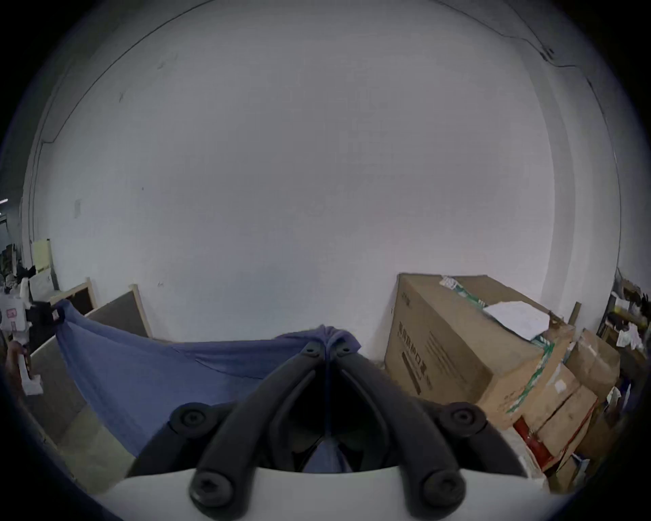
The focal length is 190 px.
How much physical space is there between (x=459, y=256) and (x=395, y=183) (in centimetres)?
47.4

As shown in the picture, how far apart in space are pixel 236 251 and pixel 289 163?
435mm

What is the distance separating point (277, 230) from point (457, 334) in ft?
2.361

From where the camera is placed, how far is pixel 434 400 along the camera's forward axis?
40.5 centimetres

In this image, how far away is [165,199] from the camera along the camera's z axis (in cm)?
70.8

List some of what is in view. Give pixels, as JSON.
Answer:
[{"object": "cloth", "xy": [159, 366]}]

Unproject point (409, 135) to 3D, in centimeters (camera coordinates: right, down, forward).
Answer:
(35.1, -52.8, 65.0)

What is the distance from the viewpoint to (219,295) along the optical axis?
0.835 m

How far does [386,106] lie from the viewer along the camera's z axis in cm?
61.6

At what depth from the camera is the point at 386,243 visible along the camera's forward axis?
783mm

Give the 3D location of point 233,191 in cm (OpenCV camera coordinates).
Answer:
(-38.9, -29.4, 71.9)

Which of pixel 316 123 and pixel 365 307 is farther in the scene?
pixel 365 307

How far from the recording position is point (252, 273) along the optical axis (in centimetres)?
81.1

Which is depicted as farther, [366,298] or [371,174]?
[366,298]

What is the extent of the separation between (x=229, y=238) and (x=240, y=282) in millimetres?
202

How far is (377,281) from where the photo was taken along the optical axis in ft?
2.716

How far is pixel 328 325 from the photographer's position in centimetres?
87.6
